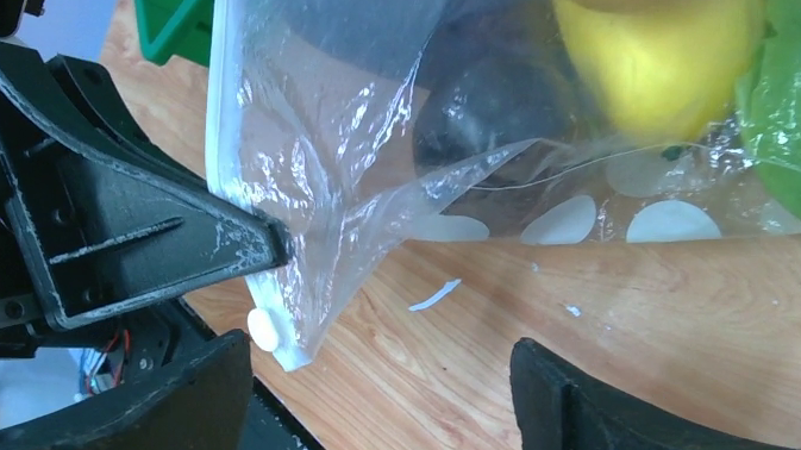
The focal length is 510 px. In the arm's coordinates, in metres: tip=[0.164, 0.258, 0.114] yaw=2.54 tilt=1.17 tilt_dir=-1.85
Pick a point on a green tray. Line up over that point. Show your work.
Green tray: at (176, 41)
Where the gripper would land: (523, 353)
Gap right in the picture ≈ -0.215 m
Gap up in the picture ≈ 0.218 m
Picture right, in the arm's axes = (cos(yaw), sin(yaw)) = (cos(2.54), sin(2.54)) = (-0.824, 0.566)
Picture up, in the arm's axes = (-sin(yaw), cos(yaw)) = (-0.566, -0.824)
Move = gap right × picture right + gap up × picture up = -0.215 × (-0.824, 0.566) + 0.218 × (-0.566, -0.824) = (0.054, -0.301) m
Target = tip + move = (0.164, 0.258) + (0.054, -0.301) = (0.218, -0.043) m
Distance to move = √(0.054² + (-0.301)²) = 0.306 m
Lined up to begin with (within 0.02 m)? 0.306 ≥ 0.02, so no
